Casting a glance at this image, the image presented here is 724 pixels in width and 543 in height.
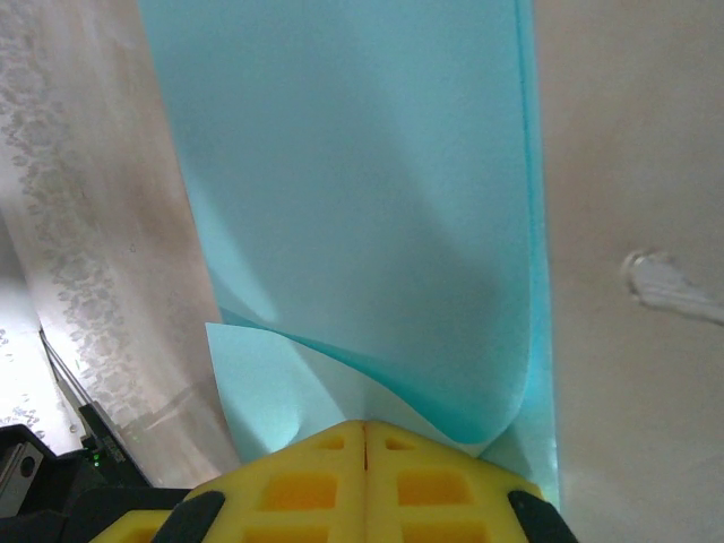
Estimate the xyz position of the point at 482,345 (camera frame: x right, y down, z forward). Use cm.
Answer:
(1.8, 1.0, 6.6)

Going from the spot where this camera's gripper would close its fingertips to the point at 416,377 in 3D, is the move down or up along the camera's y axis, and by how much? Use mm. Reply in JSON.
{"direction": "up", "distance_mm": 17}

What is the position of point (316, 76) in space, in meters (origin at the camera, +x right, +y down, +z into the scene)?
(-0.008, -0.034, 0.075)

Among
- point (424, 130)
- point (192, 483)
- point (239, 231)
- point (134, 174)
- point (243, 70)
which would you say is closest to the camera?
point (424, 130)

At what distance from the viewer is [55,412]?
0.611 meters

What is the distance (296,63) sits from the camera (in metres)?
0.077

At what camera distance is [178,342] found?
0.560 feet

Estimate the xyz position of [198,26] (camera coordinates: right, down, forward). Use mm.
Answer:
(-36, -54, 96)

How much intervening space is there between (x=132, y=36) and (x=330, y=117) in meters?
0.083

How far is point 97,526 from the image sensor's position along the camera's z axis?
0.112 meters

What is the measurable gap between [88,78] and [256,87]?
0.108 meters

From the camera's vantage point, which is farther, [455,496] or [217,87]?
[217,87]

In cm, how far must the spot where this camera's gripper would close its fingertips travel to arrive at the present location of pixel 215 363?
6.5

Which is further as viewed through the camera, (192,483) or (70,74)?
(192,483)

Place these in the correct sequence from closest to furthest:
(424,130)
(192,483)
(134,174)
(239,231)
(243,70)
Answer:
(424,130) < (243,70) < (239,231) < (134,174) < (192,483)

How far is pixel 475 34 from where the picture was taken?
5.3cm

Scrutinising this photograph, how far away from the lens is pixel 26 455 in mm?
136

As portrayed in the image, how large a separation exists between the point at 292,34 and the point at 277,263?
4.6 centimetres

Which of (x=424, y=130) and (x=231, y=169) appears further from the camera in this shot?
(x=231, y=169)

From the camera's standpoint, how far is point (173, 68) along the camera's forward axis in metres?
0.109

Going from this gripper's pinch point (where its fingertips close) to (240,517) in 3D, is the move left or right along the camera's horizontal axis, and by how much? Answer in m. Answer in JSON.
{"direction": "left", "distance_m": 0.017}

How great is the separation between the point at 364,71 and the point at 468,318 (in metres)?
0.040

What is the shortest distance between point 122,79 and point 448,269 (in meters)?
0.125

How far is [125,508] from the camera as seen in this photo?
0.385ft

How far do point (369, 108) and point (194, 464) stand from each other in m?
0.197

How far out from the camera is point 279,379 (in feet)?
0.368

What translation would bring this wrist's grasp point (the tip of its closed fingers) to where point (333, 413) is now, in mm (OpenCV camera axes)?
(-7, -4, 7)
